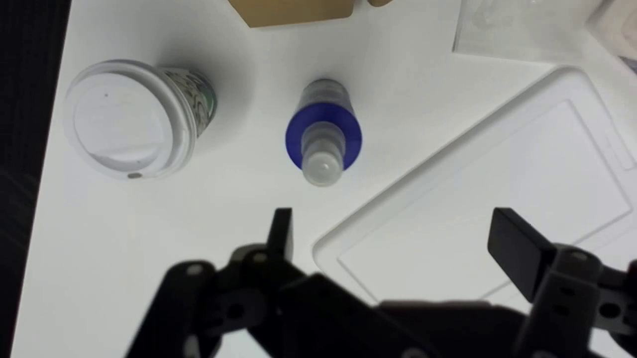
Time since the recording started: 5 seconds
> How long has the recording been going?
5 seconds
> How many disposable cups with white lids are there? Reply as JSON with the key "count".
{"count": 1}
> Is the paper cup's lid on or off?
The lid is on the cup.
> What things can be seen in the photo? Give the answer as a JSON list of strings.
["paper cup with a white lid", "clear and blue bottle-like object", "flat white rectangular board or lid", "brown cardboard-like object", "clear plastic object", "black gripper", "white table"]
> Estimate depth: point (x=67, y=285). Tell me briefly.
45.4 cm, roughly.
